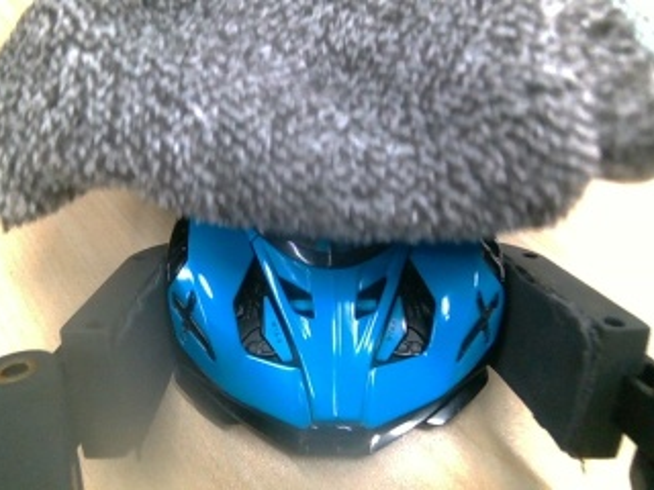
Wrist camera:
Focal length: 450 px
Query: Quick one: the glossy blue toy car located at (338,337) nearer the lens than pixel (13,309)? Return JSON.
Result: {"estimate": true}
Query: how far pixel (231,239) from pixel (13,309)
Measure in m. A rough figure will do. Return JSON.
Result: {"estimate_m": 0.07}
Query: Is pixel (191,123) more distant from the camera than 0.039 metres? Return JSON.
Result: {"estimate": true}
